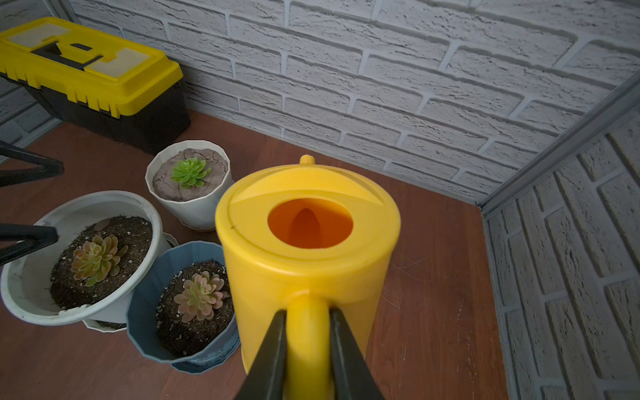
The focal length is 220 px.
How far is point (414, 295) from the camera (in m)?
0.444
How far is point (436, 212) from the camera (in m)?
0.563
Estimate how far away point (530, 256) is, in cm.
45.8
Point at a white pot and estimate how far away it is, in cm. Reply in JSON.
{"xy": [90, 210], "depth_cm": 34.0}
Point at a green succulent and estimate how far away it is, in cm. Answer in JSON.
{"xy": [187, 174], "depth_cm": 39.1}
